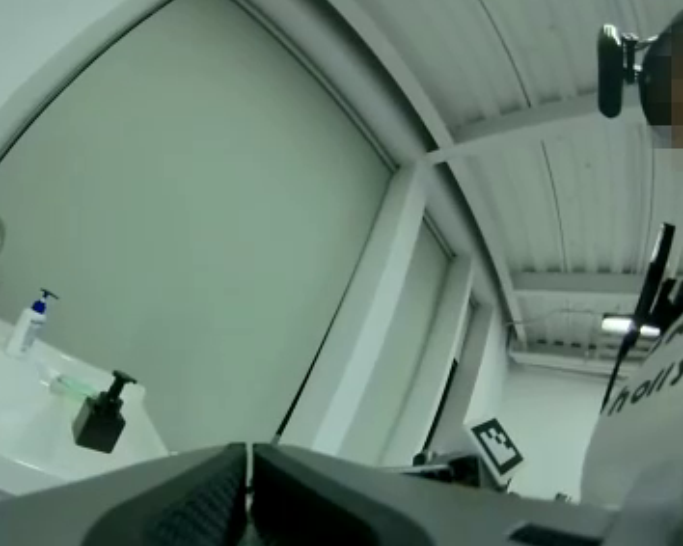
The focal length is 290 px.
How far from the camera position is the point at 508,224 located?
97.46 inches

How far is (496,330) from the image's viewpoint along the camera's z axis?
3182 millimetres

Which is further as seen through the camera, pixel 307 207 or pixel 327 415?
pixel 307 207

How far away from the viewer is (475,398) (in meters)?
2.719

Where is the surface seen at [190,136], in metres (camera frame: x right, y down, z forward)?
(-0.541, -0.540, 0.960)

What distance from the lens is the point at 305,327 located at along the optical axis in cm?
139.3

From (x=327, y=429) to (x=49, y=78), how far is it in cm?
171.3

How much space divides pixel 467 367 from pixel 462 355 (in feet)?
0.444

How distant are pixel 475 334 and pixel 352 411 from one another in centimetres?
206.6

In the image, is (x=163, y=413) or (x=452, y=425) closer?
(x=163, y=413)

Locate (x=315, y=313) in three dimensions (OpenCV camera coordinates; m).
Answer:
(-0.124, 0.200, 1.441)

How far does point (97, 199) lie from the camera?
0.711 metres

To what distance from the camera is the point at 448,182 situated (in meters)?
2.205

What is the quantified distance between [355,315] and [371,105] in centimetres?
118.8

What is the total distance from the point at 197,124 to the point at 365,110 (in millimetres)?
1042

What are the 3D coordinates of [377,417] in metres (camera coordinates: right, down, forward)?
(0.269, 0.933, 1.824)

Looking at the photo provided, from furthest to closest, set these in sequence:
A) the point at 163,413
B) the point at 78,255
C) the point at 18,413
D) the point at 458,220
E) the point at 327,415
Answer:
the point at 458,220, the point at 327,415, the point at 163,413, the point at 78,255, the point at 18,413

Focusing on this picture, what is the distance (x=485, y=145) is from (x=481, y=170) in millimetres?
406

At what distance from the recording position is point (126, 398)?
22.73 inches

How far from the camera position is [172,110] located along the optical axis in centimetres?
90.6

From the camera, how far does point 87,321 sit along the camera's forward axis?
678 mm

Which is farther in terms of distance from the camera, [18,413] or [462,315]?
[462,315]

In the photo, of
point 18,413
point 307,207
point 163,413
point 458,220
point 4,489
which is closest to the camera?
point 4,489
